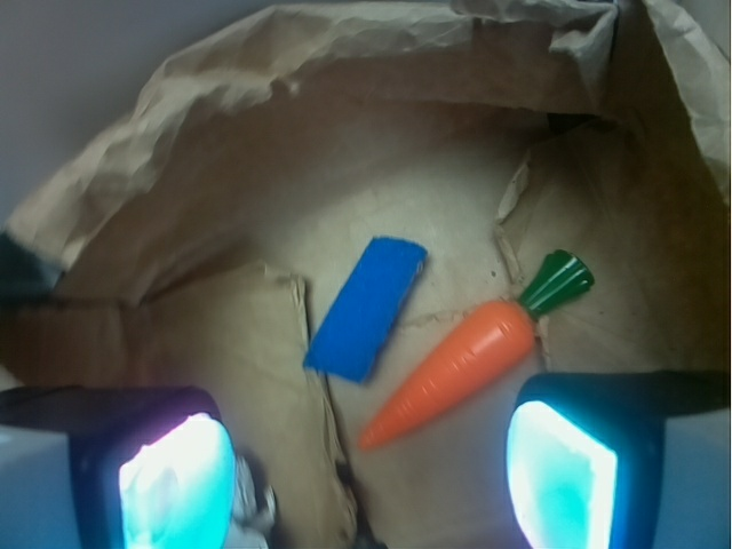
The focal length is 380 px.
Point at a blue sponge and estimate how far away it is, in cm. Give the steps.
Pixel: (351, 334)
Edge pixels: (332, 373), (399, 239)
Apparent span = sqrt((399 - 332)^2 + (373 - 239)^2) = 150 px
Physical span ≈ 6.8 cm
Distance from the camera = focal length * physical span / apparent span = 380 * 6.8 / 150 = 17.2 cm
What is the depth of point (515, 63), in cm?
10.1
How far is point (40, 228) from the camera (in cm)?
10.1
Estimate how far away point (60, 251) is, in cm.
10.4
